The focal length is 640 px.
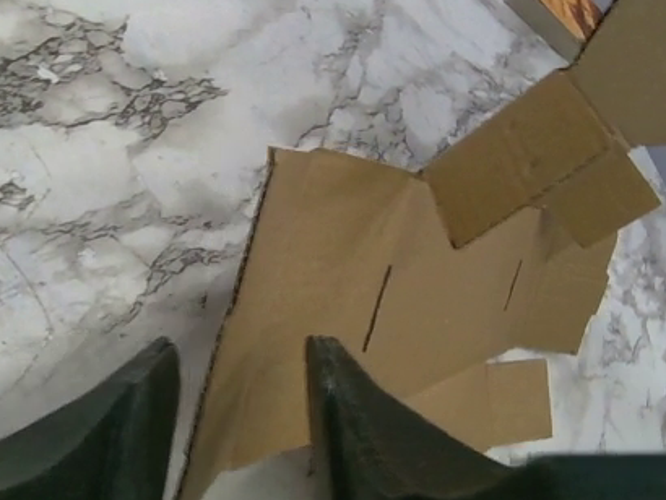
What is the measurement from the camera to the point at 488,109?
508 mm

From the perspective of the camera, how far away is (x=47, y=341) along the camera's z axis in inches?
8.41

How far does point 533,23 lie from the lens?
0.626 m

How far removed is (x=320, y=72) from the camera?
0.378 metres

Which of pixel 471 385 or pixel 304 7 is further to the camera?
pixel 304 7

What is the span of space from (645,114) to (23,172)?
255 mm

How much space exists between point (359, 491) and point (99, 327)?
6.99 inches

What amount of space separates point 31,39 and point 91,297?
111mm

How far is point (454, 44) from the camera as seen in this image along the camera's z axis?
50.8 centimetres

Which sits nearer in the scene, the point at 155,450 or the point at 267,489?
the point at 155,450

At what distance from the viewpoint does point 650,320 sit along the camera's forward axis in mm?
573

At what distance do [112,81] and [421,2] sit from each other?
29.8 centimetres

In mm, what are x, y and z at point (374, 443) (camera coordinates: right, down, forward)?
(5, 26, 84)

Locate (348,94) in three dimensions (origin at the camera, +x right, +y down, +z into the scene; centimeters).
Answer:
(0.8, -9.3, 38.9)

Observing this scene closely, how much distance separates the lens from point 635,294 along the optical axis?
0.572 meters

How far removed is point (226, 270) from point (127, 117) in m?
0.079

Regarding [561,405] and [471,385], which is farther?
[561,405]

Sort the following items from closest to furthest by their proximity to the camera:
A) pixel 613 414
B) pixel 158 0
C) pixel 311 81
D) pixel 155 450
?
1. pixel 155 450
2. pixel 158 0
3. pixel 311 81
4. pixel 613 414

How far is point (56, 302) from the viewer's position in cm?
22.0

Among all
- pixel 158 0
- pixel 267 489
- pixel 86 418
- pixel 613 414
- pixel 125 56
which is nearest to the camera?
pixel 86 418

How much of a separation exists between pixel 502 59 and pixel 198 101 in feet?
1.115

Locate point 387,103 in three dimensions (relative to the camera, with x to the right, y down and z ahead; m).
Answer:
(0.034, -0.093, 0.413)

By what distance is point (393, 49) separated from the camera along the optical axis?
444 millimetres
